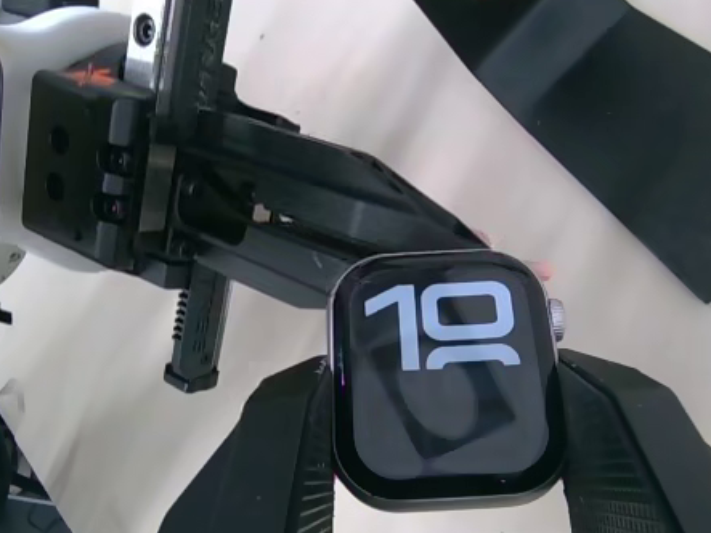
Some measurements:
1. Depth of the surface at (679, 207) from the viewer? Reply in plain English.
Maybe 7.6 in.
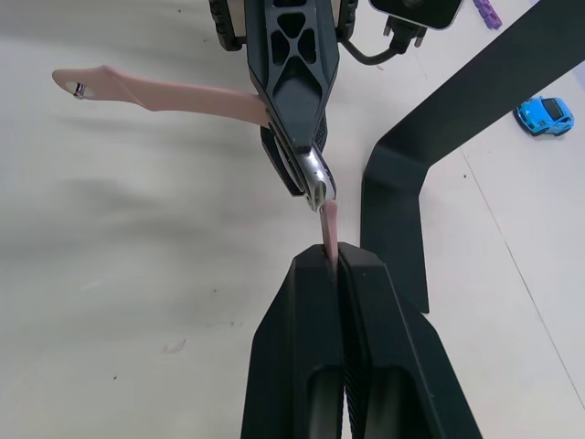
2. Depth of the surface at (200, 258) from the viewer? Reply in plain English.
Maybe 7.7 in.
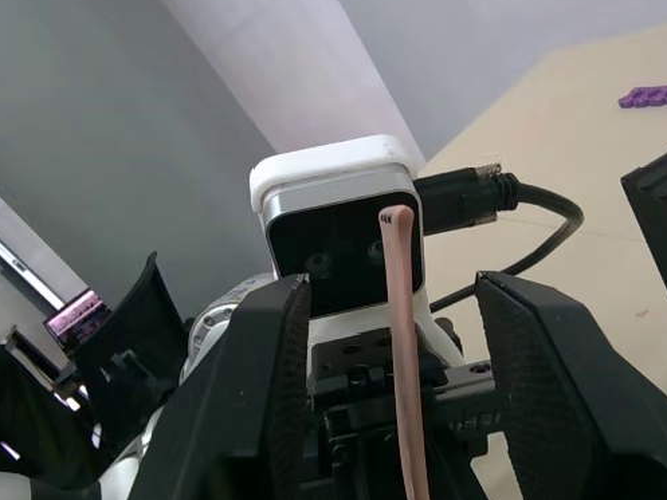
3. Depth of the surface at (201, 380) from the viewer? Reply in plain English.
Maybe 2.6 in.
